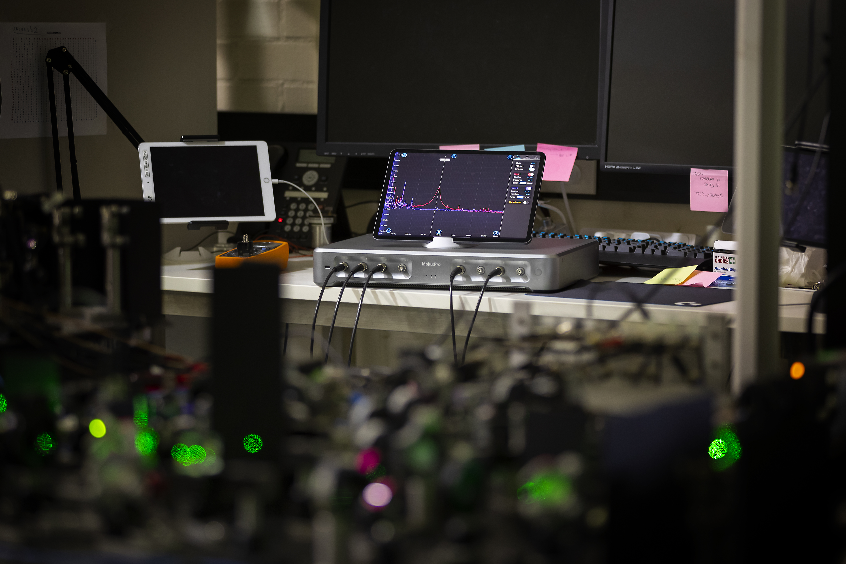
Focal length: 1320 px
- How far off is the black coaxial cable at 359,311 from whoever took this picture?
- 1.99 metres
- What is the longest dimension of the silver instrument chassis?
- 0.44 metres
